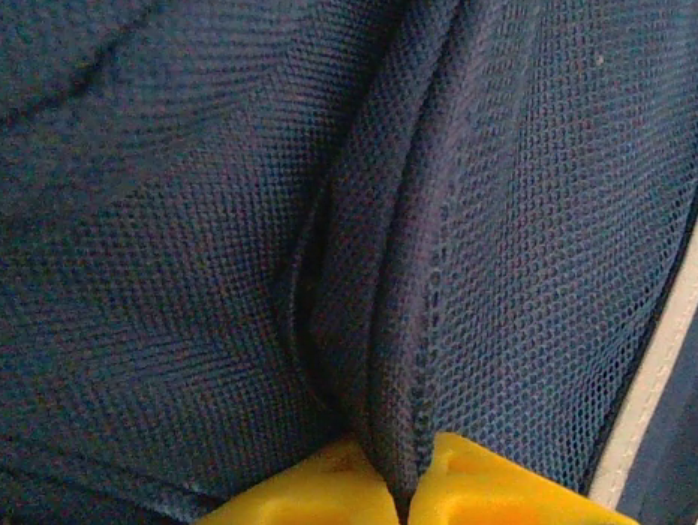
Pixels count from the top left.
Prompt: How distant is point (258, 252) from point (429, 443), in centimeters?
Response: ~3.4 cm.

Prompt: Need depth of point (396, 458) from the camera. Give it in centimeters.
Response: ~7.6 cm.

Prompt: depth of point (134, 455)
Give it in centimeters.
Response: ~7.6 cm.

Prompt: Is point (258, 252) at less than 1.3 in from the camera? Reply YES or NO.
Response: NO.

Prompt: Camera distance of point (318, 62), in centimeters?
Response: ~7.6 cm.

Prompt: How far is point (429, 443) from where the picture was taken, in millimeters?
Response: ~78 mm.

